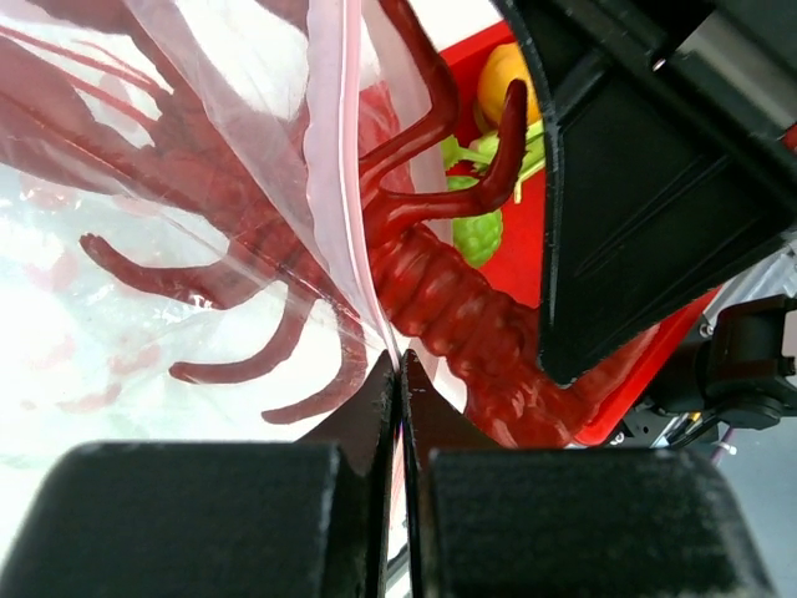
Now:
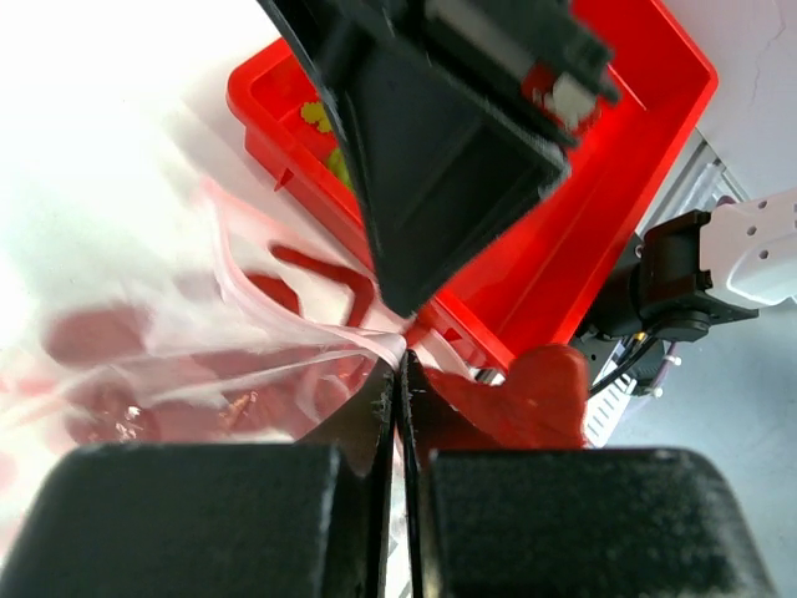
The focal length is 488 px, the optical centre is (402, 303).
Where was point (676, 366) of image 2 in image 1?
[731, 455]
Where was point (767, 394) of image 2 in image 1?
out of view
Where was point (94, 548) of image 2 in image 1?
on the gripper
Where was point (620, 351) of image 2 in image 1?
[673, 429]
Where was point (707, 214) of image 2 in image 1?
[794, 301]
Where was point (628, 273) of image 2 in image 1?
[695, 349]
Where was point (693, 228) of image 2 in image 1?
[777, 312]
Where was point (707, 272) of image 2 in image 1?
[791, 358]
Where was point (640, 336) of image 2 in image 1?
[695, 417]
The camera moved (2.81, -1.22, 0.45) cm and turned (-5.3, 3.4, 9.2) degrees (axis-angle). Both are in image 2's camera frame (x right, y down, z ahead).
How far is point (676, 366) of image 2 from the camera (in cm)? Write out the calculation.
Match in image 1: (731, 455)
Lens distortion: small
Without the rotation = (731, 455) rotated by (5.3, -3.4, -9.2) degrees = (700, 353)
Shift in x = 700 - 676 = 24 px
Pixels from centre = 700 - 402 = 298 px
Depth = (focal length × move right - pixels from centre × move ahead) / shift = (488 × 2.81 - 298 × 0.45) / 24 = (1371.28 - 134.1) / 24 = 1237.18 / 24 = 51.5 cm
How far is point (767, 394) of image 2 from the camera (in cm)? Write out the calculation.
Match in image 1: out of view, so can't triangulate
Depth by eye ≈ 56.3 cm
